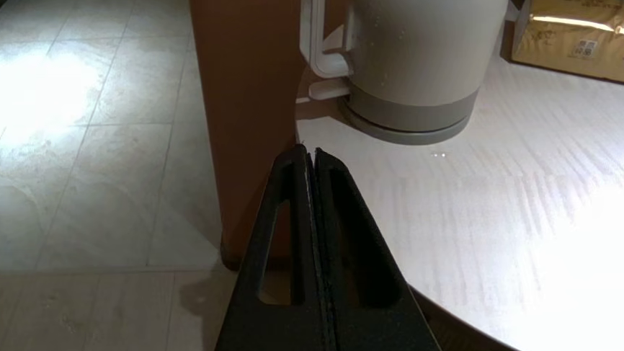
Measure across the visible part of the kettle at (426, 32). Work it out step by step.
Actual span ~ 17.1 cm
Edge pixels: (300, 32), (499, 32)
Span in the image = 499 - 300 = 199 px
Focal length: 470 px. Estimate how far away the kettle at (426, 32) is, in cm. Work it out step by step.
Depth = focal length * actual span / span in the image = 470 * 17.1 / 199 = 40.4 cm
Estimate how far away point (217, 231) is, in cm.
124.4
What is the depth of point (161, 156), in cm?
142.6
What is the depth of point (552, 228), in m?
0.387
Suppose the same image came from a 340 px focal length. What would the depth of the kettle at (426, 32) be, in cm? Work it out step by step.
Depth = focal length * actual span / span in the image = 340 * 17.1 / 199 = 29.2 cm
